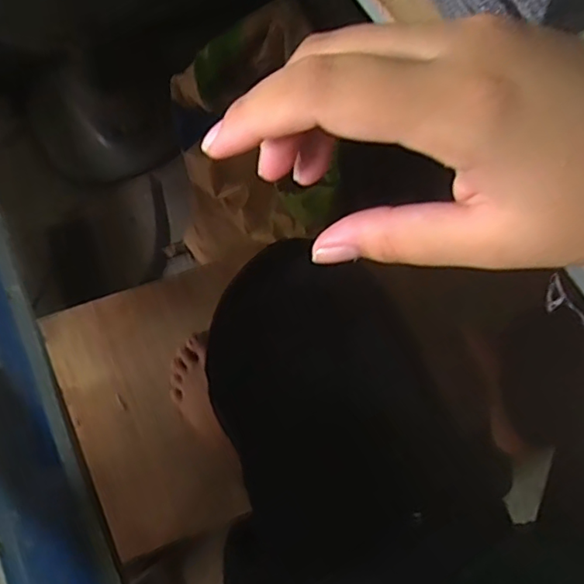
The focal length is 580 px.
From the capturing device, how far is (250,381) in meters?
0.613

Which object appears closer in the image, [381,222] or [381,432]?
[381,222]

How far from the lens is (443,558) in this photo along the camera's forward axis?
1.812 feet

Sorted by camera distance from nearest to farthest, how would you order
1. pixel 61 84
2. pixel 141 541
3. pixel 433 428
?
pixel 433 428 < pixel 141 541 < pixel 61 84

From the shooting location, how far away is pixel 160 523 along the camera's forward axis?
94.7 cm

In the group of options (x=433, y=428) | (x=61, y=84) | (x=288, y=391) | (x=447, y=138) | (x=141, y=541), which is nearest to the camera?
(x=447, y=138)

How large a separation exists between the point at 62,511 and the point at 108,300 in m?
0.574

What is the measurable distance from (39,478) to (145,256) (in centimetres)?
82.0

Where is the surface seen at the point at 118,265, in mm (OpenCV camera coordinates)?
(-377, -57, 1235)

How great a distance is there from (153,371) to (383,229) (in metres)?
0.841

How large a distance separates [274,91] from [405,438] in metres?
0.451

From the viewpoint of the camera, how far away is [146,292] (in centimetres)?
100.5

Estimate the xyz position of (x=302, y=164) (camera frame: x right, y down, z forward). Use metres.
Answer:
(0.004, -0.051, 0.231)

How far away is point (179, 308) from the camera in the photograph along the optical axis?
995 millimetres

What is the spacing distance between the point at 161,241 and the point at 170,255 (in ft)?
0.120

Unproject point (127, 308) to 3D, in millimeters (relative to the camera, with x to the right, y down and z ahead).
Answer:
(-289, 28, 1003)

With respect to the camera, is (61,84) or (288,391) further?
(61,84)

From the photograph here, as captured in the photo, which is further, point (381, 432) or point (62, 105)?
point (62, 105)

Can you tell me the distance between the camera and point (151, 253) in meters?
1.221

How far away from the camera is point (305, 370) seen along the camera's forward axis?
58.7 cm

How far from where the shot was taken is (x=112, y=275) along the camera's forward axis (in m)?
1.206

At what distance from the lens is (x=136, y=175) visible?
3.915ft

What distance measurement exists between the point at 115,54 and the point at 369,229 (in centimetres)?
107.5
